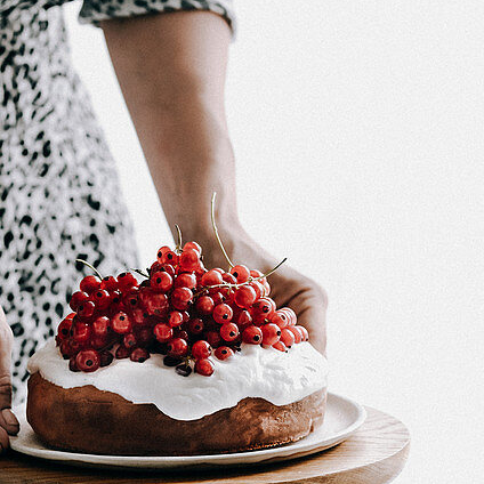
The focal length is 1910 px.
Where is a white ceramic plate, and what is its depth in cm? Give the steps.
Position in the image: (309, 444)
Endpoints: (16, 450), (360, 425)
Span in pixels = √((360 − 16)² + (450 − 425)²) = 345 px
True span ≈ 22.5 cm
Distance = focal length × true span / span in pixels = 1910 × 22.5 / 345 = 124.6 cm
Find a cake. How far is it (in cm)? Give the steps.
Position in the image: (175, 365)
Endpoints: (30, 370), (323, 357)
Span in pixels = √((323 − 30)² + (370 − 357)²) = 293 px
True span ≈ 19.1 cm
Distance = focal length × true span / span in pixels = 1910 × 19.1 / 293 = 124.5 cm
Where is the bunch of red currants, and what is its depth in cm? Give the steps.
Position in the image: (175, 314)
Endpoints: (59, 324), (291, 308)
Span in pixels = √((291 − 59)² + (324 − 308)²) = 233 px
True span ≈ 15.2 cm
Distance = focal length × true span / span in pixels = 1910 × 15.2 / 233 = 124.6 cm
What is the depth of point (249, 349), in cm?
124.7
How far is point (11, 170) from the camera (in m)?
1.623
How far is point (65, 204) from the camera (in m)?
1.654
